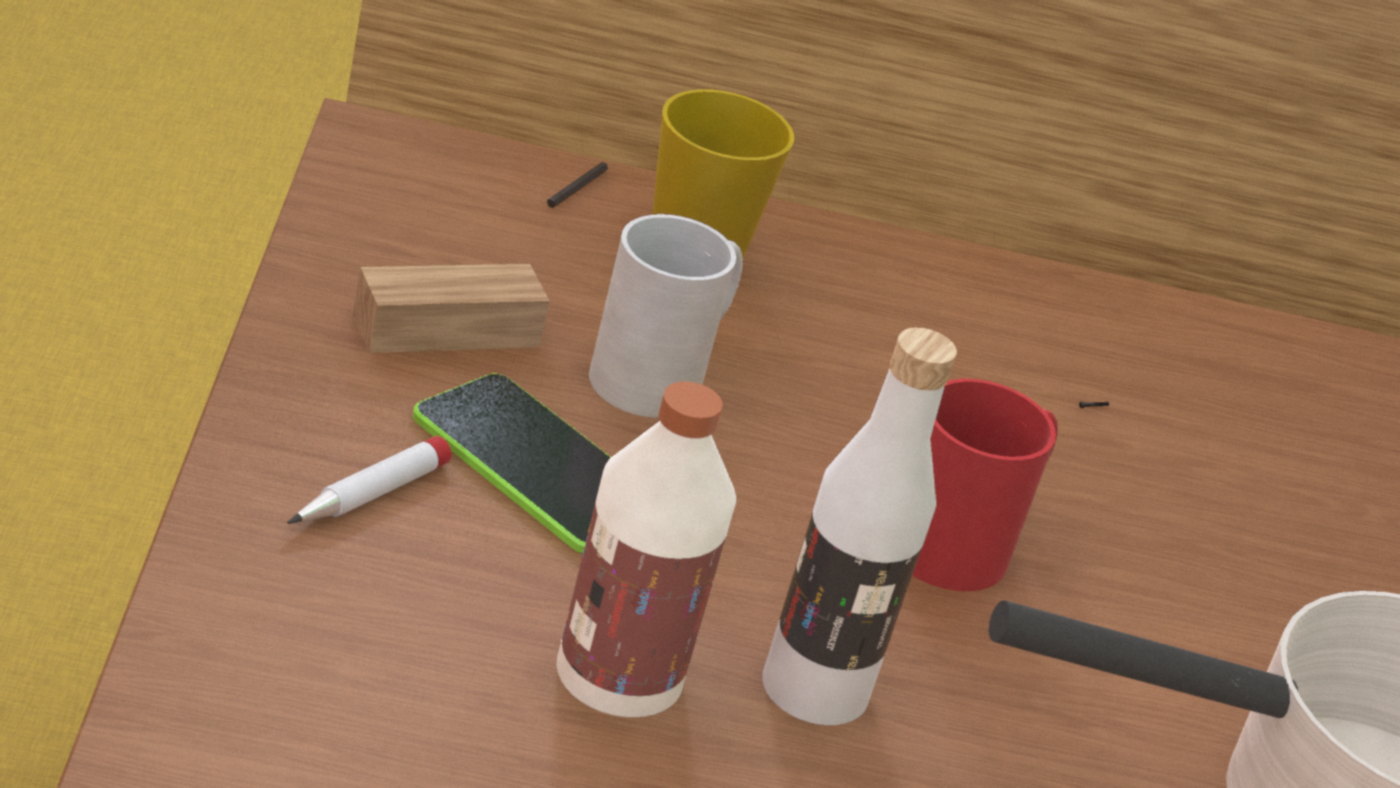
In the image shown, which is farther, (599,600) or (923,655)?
(923,655)

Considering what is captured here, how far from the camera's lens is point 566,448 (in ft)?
5.00

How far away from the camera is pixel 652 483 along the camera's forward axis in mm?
1286

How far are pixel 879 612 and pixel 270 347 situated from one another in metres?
0.43

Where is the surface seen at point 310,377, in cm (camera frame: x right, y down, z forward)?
(-23.3, -1.0, 154.1)

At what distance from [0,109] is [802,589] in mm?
2060

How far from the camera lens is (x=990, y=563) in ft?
4.93

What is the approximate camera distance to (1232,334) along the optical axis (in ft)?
5.97

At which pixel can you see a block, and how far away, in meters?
(450,307), 1.575 meters

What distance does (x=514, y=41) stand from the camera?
2.07 meters

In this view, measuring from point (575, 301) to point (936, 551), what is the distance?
0.32m

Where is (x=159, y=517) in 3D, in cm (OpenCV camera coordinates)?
(-54.4, 12.4, 259.7)

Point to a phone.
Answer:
(521, 451)

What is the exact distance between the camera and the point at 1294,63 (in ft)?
6.68

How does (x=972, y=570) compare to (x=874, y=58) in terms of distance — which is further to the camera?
(x=874, y=58)

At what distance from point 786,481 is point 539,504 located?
167mm

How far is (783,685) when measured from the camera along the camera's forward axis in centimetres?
138.5

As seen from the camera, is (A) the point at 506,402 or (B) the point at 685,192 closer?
(A) the point at 506,402

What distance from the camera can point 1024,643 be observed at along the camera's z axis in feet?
4.27
